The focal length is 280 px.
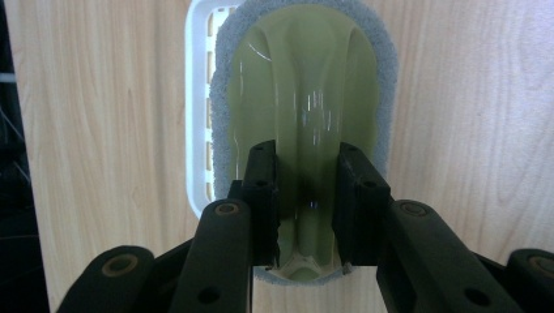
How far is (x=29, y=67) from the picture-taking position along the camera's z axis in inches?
12.29

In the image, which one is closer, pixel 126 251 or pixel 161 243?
pixel 126 251

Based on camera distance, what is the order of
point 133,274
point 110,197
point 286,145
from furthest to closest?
1. point 110,197
2. point 286,145
3. point 133,274

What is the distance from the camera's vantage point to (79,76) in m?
0.279

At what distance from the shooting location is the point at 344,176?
0.286 feet

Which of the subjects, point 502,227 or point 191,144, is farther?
point 191,144

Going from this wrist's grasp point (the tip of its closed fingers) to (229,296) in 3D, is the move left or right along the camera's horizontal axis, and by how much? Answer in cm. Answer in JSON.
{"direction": "left", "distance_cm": 1.8}

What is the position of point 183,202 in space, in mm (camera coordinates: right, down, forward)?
(-84, 41, 254)

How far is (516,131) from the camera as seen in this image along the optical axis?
5.62 inches

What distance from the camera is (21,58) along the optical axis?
315 millimetres

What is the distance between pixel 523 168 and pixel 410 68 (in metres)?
0.077

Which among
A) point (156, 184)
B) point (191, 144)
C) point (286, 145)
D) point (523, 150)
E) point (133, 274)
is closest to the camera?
point (133, 274)

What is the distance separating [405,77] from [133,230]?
0.936 feet

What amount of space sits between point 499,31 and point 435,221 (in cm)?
12.6

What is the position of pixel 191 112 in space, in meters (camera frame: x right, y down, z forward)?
(-0.061, -0.032, 0.203)

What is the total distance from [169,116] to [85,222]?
0.193 m

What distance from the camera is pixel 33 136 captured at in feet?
1.105

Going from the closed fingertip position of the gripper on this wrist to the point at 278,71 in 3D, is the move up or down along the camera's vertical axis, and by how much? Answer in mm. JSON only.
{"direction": "up", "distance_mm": 35}

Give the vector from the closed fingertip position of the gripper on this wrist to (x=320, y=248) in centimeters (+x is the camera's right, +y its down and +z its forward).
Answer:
(0.6, 2.4, -1.5)

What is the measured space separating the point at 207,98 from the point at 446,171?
0.533ft

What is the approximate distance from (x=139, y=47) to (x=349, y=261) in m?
0.240

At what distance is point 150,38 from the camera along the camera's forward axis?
0.230 m

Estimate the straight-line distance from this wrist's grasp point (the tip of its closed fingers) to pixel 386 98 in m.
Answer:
0.049

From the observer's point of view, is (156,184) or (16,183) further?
(16,183)

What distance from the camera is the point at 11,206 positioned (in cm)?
126.8

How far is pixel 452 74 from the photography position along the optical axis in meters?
0.150

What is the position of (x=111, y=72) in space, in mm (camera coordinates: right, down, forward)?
(-151, -77, 258)
